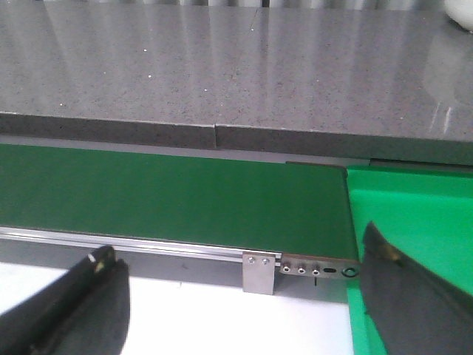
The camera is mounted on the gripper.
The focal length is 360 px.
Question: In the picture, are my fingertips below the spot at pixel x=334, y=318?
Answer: No.

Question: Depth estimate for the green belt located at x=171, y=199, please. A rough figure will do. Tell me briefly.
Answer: I'd estimate 43 centimetres.

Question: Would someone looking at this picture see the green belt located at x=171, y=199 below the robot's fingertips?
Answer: No.

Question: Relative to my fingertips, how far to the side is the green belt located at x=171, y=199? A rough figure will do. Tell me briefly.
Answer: Looks like 8 centimetres left.

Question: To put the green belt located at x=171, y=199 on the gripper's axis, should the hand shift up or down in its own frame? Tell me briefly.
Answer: Move down.

